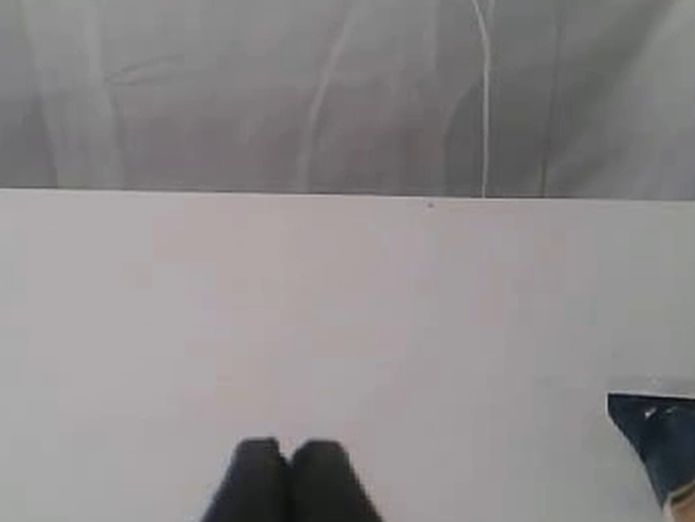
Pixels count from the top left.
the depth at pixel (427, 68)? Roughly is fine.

Pixel (427, 68) sits 765mm from the camera.

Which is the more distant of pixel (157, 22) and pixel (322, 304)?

Depth comparison of pixel (157, 22) and pixel (322, 304): the farther is pixel (157, 22).

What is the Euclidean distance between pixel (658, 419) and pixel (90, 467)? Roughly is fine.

Pixel (658, 419) and pixel (90, 467) sit about 250mm from each other.

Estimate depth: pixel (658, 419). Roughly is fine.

Relative to the camera, pixel (658, 419) sits at a depth of 431mm.

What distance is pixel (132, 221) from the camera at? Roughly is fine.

Pixel (132, 221) lies at roughly 693mm from the camera.

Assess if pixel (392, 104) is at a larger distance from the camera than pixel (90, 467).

yes

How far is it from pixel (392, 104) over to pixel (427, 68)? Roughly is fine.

A string stretched from pixel (392, 104) to pixel (427, 68) would measure 40mm.

